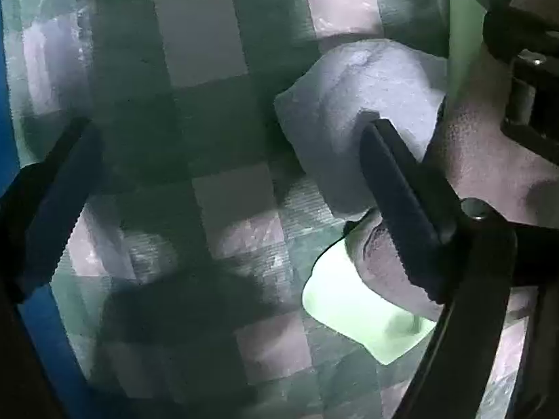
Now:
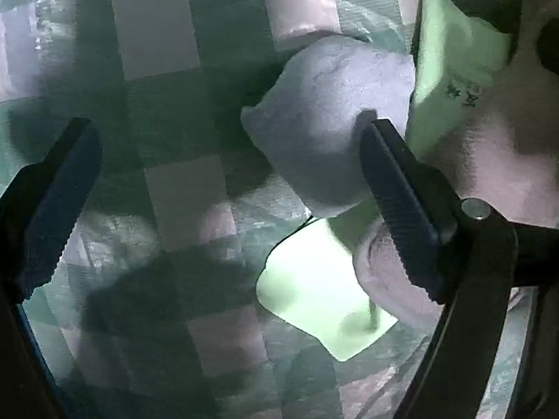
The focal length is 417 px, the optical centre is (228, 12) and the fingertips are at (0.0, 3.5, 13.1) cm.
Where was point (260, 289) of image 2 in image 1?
[306, 295]
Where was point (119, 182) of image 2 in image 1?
[165, 193]
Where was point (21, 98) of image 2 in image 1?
[62, 110]
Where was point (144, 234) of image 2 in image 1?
[191, 244]
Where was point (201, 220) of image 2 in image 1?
[247, 228]
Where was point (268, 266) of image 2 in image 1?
[315, 272]
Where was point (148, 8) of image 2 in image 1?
[194, 15]
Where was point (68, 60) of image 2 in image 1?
[112, 71]
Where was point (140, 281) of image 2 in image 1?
[186, 291]
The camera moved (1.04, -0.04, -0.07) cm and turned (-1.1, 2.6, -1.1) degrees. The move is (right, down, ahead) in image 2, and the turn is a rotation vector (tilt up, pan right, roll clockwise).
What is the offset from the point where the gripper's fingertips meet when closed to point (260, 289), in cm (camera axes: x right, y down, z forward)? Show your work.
Match in image 1: (306, 295)
Lens distortion: too large to triangulate
Estimated depth ≈ 14.6 cm
Right of the camera ≈ 1.3 cm
Down from the camera ≈ 11.6 cm
Offset = (right, down, depth) − fingertips = (1.3, 11.6, 14.6) − (0.0, 3.5, 13.1) = (1.3, 8.1, 1.5) cm
Between the fingers? no
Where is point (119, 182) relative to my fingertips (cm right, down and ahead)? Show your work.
Match in image 1: (165, 193)
Lens distortion: too large to triangulate
Estimated depth ≈ 14.7 cm
Right of the camera ≈ -4.2 cm
Down from the camera ≈ 6.5 cm
Offset = (right, down, depth) − fingertips = (-4.2, 6.5, 14.7) − (0.0, 3.5, 13.1) = (-4.2, 3.0, 1.6) cm
Between the fingers? no
